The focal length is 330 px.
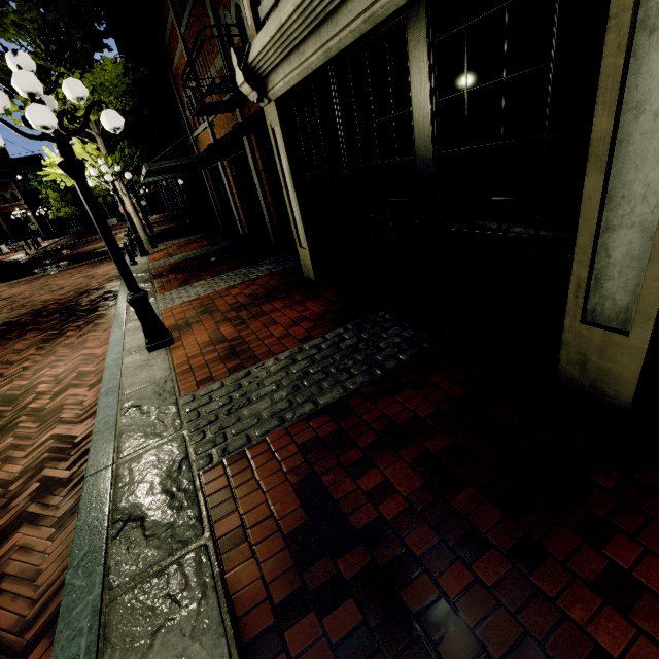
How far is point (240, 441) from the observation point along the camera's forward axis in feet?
9.62

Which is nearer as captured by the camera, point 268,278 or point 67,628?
point 67,628

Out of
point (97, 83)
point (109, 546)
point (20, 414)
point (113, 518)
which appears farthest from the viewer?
point (97, 83)

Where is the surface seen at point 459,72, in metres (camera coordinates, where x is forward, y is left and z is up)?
(2.64, -1.04, 2.06)

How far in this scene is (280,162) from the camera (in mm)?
5844

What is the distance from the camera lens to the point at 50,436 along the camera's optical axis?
3.84 meters

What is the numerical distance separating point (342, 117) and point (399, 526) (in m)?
4.40

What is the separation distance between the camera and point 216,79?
626 cm

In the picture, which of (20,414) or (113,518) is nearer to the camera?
(113,518)

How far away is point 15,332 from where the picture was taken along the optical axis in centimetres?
796

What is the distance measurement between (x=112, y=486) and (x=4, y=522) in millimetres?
1044

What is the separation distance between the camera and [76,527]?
8.04 ft

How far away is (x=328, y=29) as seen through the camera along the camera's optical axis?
11.2 feet

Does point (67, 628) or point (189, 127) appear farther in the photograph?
point (189, 127)

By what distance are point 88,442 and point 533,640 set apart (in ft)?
13.6

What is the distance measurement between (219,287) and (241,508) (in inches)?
227

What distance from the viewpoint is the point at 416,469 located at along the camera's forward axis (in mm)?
2367

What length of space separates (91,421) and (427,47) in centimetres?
516

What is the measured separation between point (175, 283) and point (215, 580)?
7.88m

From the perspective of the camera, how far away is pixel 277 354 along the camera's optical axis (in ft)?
13.7

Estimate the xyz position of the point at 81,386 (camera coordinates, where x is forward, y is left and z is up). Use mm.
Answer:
(4773, 3588, -828)

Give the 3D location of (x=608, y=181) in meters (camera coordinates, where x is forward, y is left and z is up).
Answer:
(2.03, -1.71, 0.91)

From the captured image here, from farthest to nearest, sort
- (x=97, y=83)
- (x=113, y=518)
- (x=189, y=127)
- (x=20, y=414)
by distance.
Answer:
(x=189, y=127) → (x=97, y=83) → (x=20, y=414) → (x=113, y=518)
